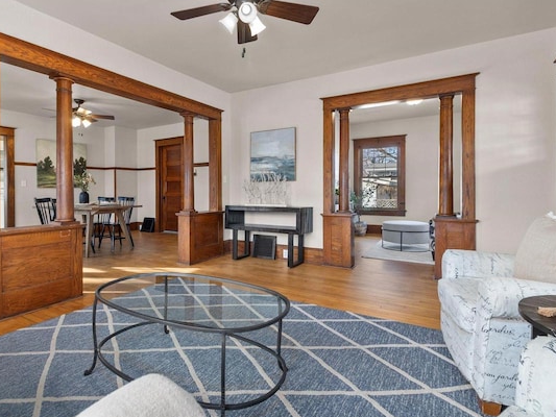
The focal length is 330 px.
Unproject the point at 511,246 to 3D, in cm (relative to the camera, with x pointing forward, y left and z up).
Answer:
(376, -253, -41)

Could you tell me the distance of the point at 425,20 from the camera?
3.24m

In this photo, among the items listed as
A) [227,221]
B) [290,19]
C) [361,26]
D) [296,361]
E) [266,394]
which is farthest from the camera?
[227,221]

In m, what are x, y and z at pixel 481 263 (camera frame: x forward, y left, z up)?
(2.20, -1.30, -0.35)

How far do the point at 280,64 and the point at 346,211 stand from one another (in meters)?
2.14

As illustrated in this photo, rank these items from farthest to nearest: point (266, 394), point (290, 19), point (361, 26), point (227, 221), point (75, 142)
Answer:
point (75, 142) > point (227, 221) > point (361, 26) > point (290, 19) > point (266, 394)

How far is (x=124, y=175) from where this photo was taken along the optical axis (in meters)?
8.00

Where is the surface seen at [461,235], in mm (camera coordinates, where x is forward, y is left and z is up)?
(3885, -2073, -302)

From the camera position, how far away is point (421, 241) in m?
6.00

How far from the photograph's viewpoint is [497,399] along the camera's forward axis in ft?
5.00

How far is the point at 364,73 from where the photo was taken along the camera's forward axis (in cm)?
442

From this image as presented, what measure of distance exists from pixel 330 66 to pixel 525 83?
83.5 inches

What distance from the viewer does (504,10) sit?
3123 millimetres

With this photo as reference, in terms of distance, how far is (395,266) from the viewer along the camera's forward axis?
15.2 feet

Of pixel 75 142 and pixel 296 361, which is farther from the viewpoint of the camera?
pixel 75 142

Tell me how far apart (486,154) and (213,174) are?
3.62 m

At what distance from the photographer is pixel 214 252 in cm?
509

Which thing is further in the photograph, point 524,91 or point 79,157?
point 79,157

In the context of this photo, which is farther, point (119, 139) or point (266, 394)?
point (119, 139)

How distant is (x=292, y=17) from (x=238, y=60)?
1.66 m

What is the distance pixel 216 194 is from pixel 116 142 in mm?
4118

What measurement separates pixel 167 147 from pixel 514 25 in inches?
267

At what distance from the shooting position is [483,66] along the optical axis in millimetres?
3792
